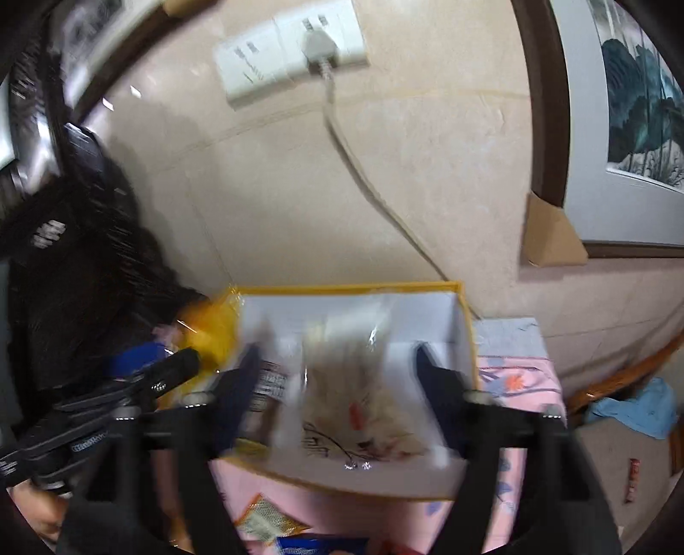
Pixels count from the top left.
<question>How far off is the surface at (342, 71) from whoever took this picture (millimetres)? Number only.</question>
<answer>211</answer>
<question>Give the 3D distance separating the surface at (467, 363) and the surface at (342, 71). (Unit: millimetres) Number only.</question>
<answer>330</answer>
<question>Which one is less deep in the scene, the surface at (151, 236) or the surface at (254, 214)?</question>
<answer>surface at (254, 214)</answer>
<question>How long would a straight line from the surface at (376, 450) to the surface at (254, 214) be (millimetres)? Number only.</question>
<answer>346</answer>
